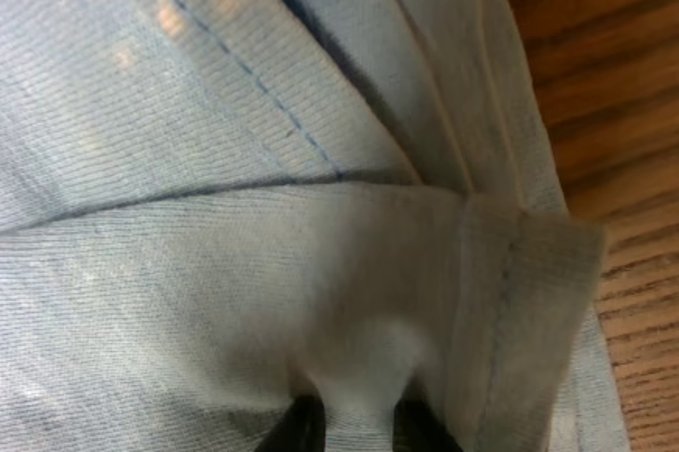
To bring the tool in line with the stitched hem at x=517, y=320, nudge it right.
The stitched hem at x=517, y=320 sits three inches from the camera.
